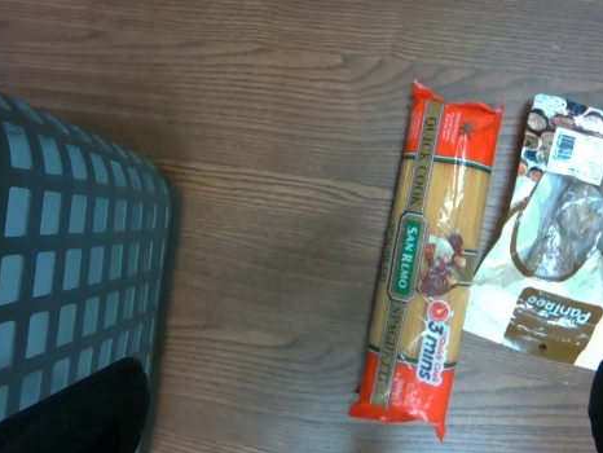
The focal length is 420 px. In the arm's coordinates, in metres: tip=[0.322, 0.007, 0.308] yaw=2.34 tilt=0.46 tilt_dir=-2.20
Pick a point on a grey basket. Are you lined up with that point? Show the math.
Grey basket: at (60, 241)
Where the gripper would land: (389, 272)
Offset right in the image ≈ -0.194 m
Offset up in the image ≈ 0.027 m
Image right, in the arm's axes = (cos(yaw), sin(yaw)) = (cos(2.34), sin(2.34)) = (-0.696, 0.718)
Image up, in the arm's axes = (-sin(yaw), cos(yaw)) = (-0.718, -0.696)
Move = offset right × image right + offset up × image up = -0.194 × (-0.696, 0.718) + 0.027 × (-0.718, -0.696) = (0.116, -0.158) m
Goal = tip + move = (0.322, 0.007) + (0.116, -0.158) = (0.438, -0.151) m
Distance to move = √(0.116² + (-0.158)²) = 0.196 m
Lined up (within 0.02 m)? 0.196 ≥ 0.02, so no
